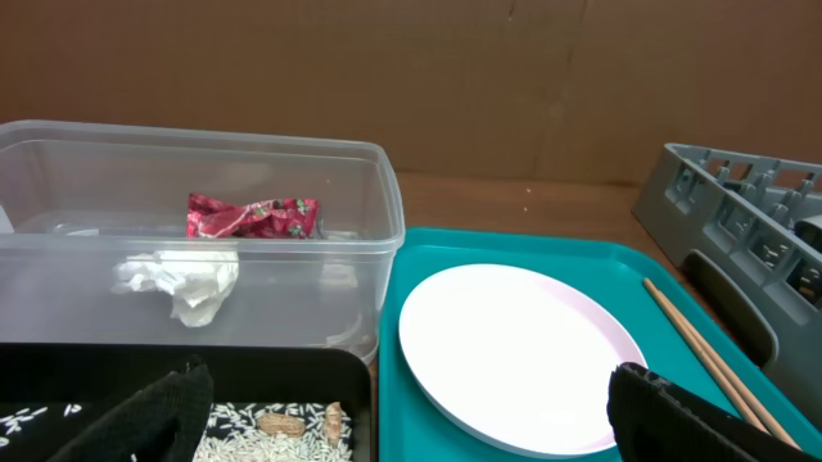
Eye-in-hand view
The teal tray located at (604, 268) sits 42.0 cm from the gripper's fingertips.
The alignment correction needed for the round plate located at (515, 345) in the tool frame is 8.3 cm to the right and 15.4 cm down.
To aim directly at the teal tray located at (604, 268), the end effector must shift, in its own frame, down.
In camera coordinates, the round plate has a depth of 33.1 cm.
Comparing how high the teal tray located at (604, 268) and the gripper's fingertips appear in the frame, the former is higher.
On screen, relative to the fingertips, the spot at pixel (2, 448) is lower.
